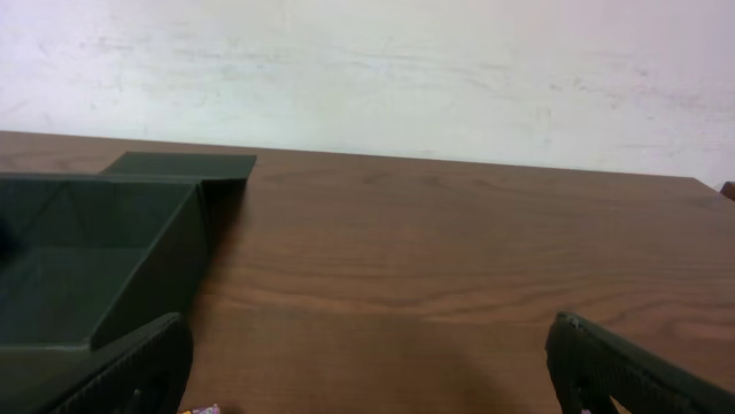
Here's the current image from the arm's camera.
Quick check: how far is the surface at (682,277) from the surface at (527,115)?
About 0.299 metres.
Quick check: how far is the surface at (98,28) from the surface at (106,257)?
About 0.388 metres.
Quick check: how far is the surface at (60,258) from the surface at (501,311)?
About 0.420 metres.
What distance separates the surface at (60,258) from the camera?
About 0.357 metres.
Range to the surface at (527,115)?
About 0.580 metres.
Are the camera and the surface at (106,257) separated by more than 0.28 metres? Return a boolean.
True
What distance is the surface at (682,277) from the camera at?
About 0.391 metres.
